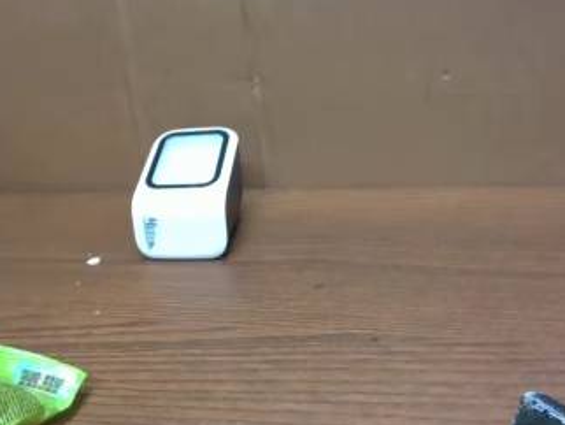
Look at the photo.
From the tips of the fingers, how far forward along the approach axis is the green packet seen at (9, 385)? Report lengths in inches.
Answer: 8.2
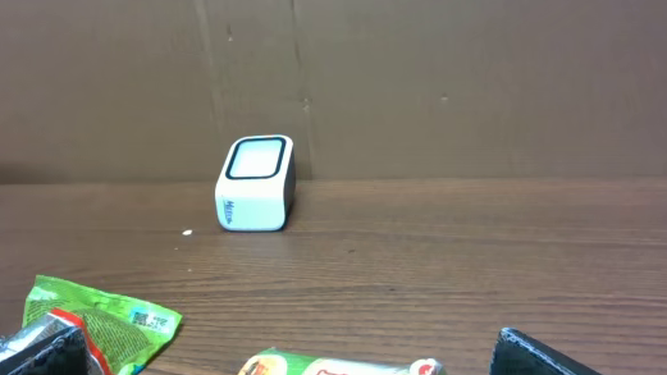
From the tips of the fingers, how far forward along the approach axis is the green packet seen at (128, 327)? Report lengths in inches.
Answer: 8.0
